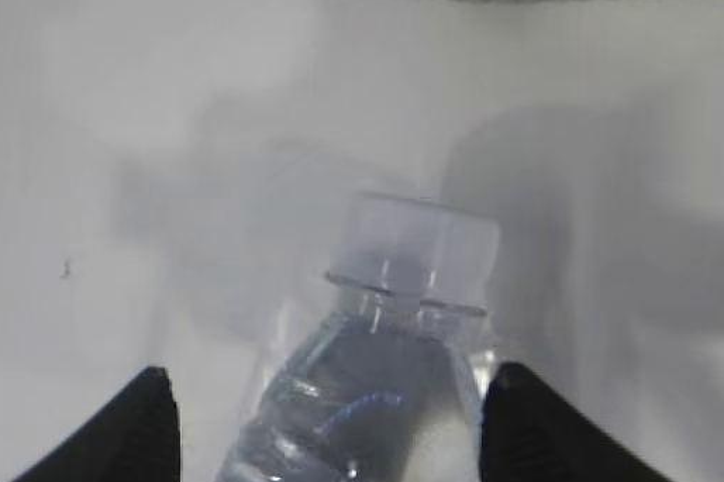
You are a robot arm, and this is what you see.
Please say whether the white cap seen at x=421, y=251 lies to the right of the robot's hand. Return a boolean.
True
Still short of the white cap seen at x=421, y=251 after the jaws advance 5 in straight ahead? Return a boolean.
False
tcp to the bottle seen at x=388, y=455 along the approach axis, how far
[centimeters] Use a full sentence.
Depth-wise, along the approach, the bottle seen at x=388, y=455 lies in front of the fingers by 1.9 cm.
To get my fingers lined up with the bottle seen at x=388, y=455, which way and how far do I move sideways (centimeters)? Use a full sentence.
To line the gripper up with the bottle seen at x=388, y=455, it needs to move 1.4 cm right.
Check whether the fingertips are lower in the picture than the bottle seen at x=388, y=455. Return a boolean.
False.
